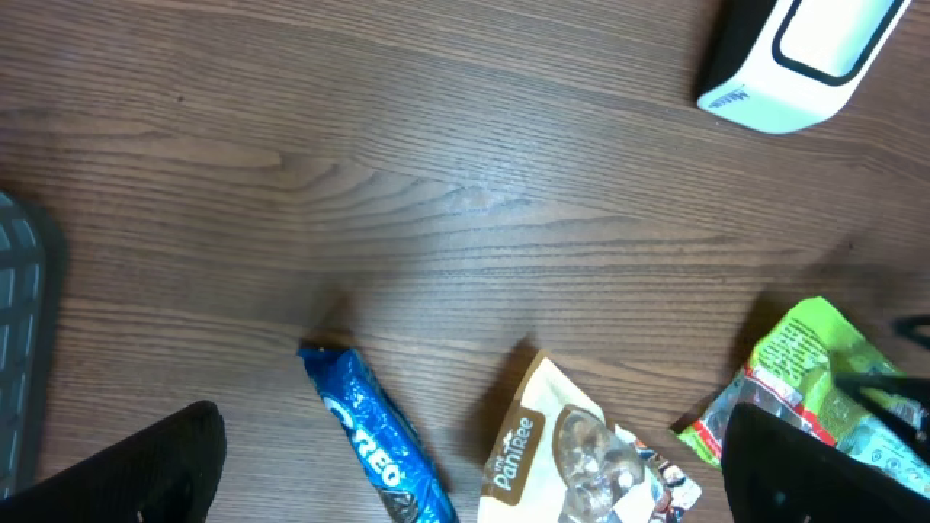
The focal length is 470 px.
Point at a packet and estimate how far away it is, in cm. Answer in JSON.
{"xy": [398, 467], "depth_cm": 33.8}
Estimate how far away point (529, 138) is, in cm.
36.4
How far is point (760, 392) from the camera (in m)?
0.397
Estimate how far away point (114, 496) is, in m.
0.067
